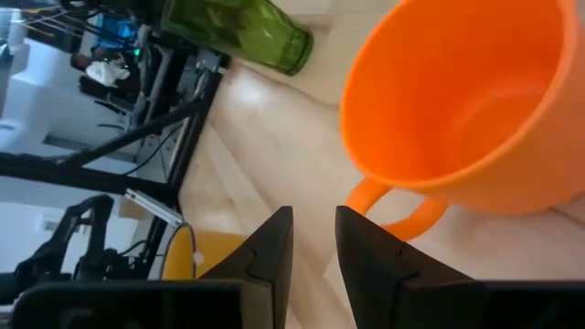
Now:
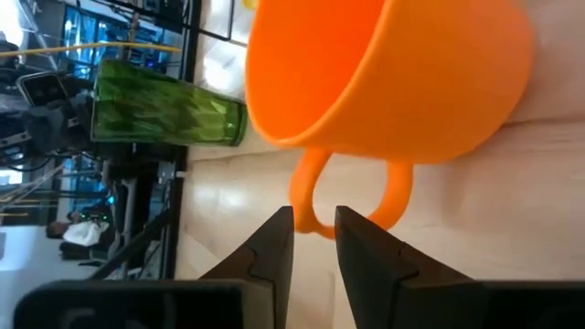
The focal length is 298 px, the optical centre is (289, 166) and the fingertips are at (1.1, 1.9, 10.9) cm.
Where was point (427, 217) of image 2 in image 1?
[441, 237]
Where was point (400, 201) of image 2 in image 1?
[427, 225]
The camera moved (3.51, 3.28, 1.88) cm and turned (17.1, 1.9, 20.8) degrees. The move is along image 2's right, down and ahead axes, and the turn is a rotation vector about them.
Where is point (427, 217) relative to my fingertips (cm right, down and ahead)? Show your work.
In image 1: (441, 237)
Lens distortion: small
Without the rotation = (441, 237) rotated by (-17.1, -1.9, -20.8) degrees = (475, 271)
Parallax in y = 271 - 217 = 54 px
Pixels from centre = 271 - 166 = 105 px
Depth = (focal length · move down - pixels from centre · move ahead) / parallax = (298 · 3.28 - 105 · 1.88) / 54 = (977.44 - 197.4) / 54 = 780.04 / 54 = 14.4 cm
Right of the camera = (x - centre x) · depth / focal length = (427 - 289) · 14.4 / 298 = 6.7 cm
Down from the camera = (y - centre y) · depth / focal length = (217 - 166) · 14.4 / 298 = 2.5 cm
Offset = (right, down, depth) - fingertips = (6.7, 2.5, 14.4) - (1.1, 1.9, 10.9) = (5.6, 0.6, 3.5) cm
Between the fingers? no
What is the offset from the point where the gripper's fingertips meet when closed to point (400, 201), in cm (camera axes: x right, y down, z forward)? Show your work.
In image 1: (427, 225)
Lens distortion: small
Without the rotation = (427, 225) rotated by (-17.1, -1.9, -20.8) degrees = (455, 264)
Parallax in y = 264 - 201 = 63 px
Pixels from centre = 264 - 166 = 98 px
Depth = (focal length · move down - pixels from centre · move ahead) / parallax = (298 · 3.28 - 98 · 1.88) / 63 = (977.44 - 184.24) / 63 = 793.2 / 63 = 12.6 cm
Right of the camera = (x - centre x) · depth / focal length = (400 - 289) · 12.6 / 298 = 4.7 cm
Down from the camera = (y - centre y) · depth / focal length = (201 - 166) · 12.6 / 298 = 1.5 cm
Offset = (right, down, depth) - fingertips = (4.7, 1.5, 12.6) - (1.1, 1.9, 10.9) = (3.6, -0.4, 1.7) cm
Between the fingers? no
